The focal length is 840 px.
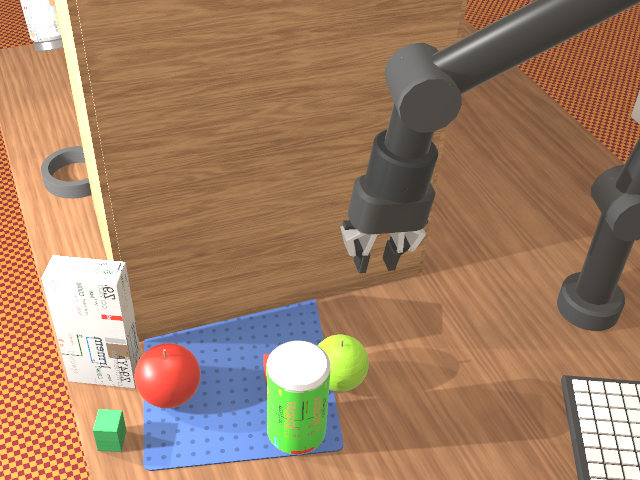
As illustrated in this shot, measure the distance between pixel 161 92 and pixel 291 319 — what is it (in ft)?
1.221

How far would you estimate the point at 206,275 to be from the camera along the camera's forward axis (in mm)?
1004

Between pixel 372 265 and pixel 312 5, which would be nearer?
pixel 312 5

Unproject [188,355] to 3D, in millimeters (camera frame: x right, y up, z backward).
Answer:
(-148, -130, -948)

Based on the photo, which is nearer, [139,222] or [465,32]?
[139,222]

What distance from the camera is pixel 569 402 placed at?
3.212 feet

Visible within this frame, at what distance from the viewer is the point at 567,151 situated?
1.364m

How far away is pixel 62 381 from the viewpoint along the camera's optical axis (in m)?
2.002

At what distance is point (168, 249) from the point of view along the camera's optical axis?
0.955 m

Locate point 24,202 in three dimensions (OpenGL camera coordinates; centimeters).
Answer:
(-42.9, 5.4, -122.3)

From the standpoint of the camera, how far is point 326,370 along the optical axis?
86.2 cm

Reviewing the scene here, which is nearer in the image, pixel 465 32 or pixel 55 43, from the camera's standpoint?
pixel 55 43

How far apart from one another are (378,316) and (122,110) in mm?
440

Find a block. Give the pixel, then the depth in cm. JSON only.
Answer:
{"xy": [109, 430], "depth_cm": 89.8}

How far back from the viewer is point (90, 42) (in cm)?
75.9

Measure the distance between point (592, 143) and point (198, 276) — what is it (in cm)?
73.3

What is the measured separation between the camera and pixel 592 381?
3.277 feet

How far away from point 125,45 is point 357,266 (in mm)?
365
